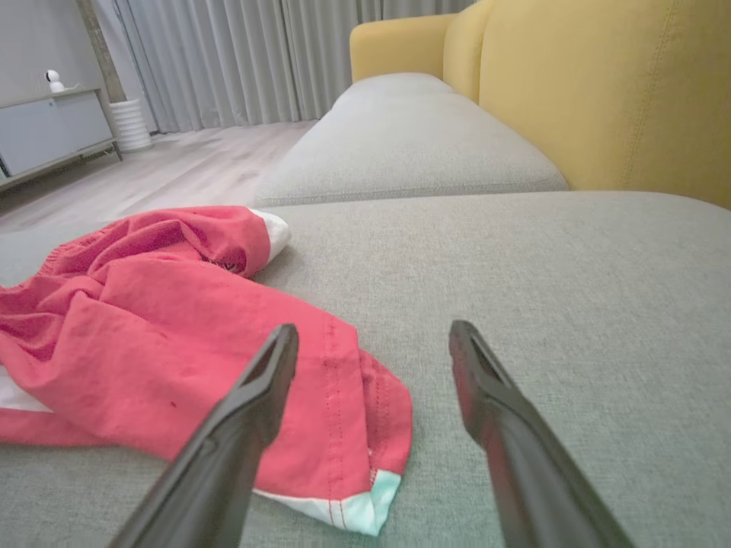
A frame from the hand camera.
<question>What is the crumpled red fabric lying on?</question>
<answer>A grey sofa seat</answer>
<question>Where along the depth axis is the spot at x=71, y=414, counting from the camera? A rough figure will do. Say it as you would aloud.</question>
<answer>eighteen centimetres</answer>
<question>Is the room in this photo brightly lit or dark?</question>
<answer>Brightly lit</answer>
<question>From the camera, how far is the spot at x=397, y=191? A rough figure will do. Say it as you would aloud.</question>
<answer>sixty-two centimetres</answer>
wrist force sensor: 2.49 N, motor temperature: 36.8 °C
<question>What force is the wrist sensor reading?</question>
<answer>2.49 N</answer>
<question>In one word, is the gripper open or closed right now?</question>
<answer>Open</answer>
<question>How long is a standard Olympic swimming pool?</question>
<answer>A standard Olympic swimming pool is 50 metres long.</answer>
